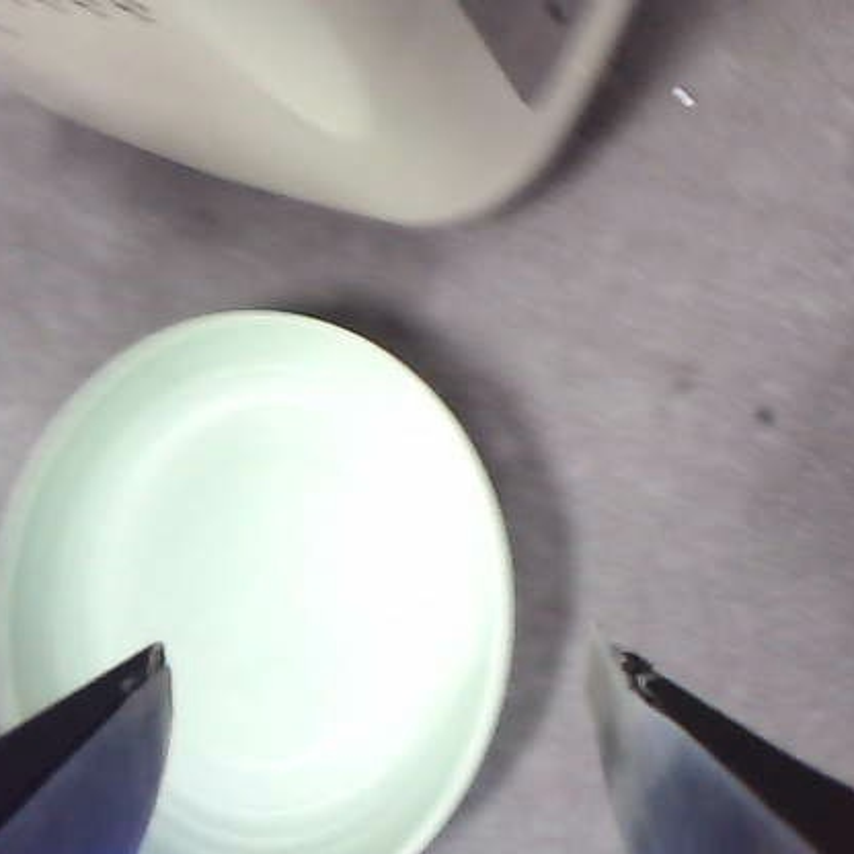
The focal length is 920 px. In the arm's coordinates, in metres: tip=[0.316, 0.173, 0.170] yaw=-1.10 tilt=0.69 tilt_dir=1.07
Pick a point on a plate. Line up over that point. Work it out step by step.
Plate: at (249, 596)
Going straight down, the gripper lands at: (603, 669)
Offset right in the picture ≈ -0.119 m
Offset up in the picture ≈ 0.024 m
Picture right, in the arm's axes = (cos(yaw), sin(yaw)) = (cos(-1.10), sin(-1.10)) = (0.454, -0.891)
Picture up, in the arm's axes = (-sin(yaw), cos(yaw)) = (0.891, 0.454)
Move = offset right × picture right + offset up × picture up = -0.119 × (0.454, -0.891) + 0.024 × (0.891, 0.454) = (-0.033, 0.117) m
New position = tip + move = (0.316, 0.173) + (-0.033, 0.117) = (0.283, 0.290) m
Length of the move = √((-0.033)² + 0.117²) = 0.122 m
Lined up before the move (within 0.02 m)? 0.122 ≥ 0.02, so no
